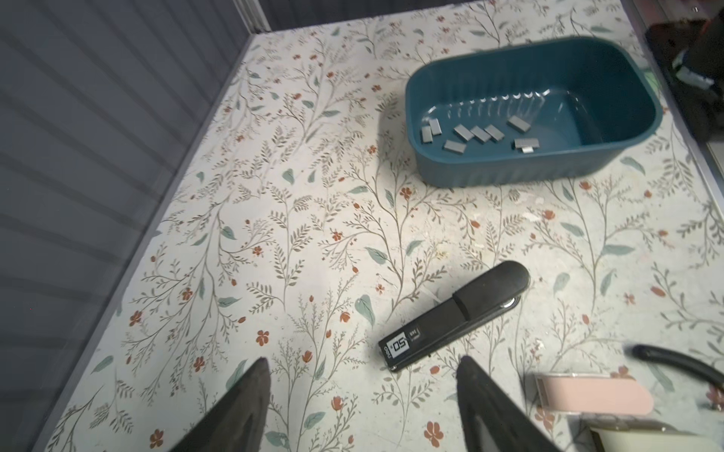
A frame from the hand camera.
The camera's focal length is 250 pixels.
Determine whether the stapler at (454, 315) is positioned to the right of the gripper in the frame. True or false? True.
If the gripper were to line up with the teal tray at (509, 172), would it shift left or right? Right.
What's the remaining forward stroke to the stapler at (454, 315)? Roughly 10.5 centimetres.
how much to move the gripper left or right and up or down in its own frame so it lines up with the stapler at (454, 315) Right 8.3 centimetres / down 7.9 centimetres.
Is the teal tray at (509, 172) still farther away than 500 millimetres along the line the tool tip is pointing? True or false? False.
